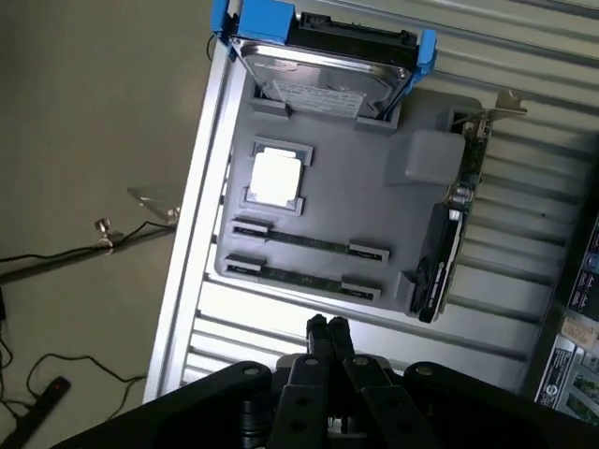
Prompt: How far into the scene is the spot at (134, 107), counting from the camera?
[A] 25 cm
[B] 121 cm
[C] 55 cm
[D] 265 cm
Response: B

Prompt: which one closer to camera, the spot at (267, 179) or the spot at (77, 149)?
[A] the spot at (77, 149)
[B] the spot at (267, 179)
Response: B

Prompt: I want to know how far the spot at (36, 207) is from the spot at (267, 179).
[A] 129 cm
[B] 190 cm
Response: A

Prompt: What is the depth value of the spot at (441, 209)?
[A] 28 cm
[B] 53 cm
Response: A

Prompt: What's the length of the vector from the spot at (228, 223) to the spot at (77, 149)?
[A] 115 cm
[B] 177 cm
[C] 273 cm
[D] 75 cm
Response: A

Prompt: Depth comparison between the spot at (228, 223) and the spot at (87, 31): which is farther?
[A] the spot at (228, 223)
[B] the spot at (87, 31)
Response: B

